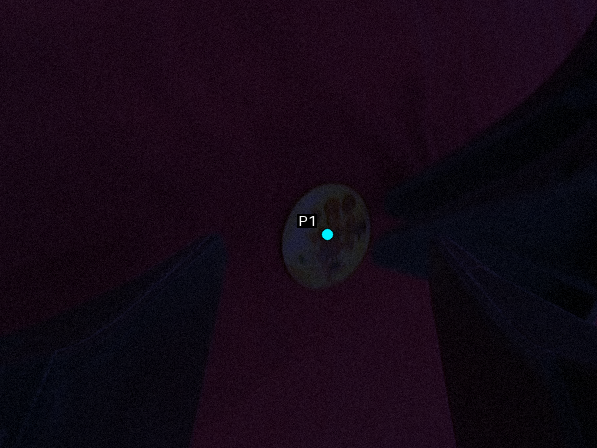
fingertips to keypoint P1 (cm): 6.7
